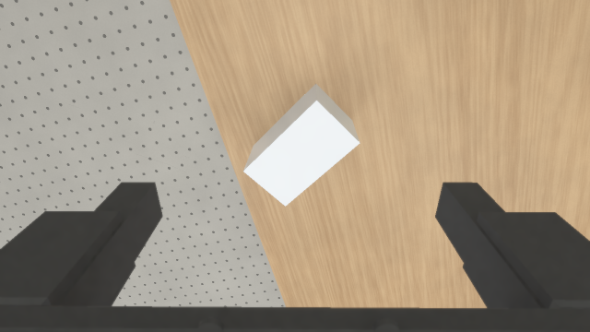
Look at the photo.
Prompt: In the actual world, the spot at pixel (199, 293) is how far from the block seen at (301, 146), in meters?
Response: 0.193 meters

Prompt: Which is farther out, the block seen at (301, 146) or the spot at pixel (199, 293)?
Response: the spot at pixel (199, 293)

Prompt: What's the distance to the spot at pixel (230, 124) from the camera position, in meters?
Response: 0.223 meters

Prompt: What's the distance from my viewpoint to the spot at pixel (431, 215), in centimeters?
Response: 24.8 centimeters

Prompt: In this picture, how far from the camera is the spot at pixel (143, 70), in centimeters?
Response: 21.0 centimeters

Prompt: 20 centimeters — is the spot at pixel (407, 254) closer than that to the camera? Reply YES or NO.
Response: NO

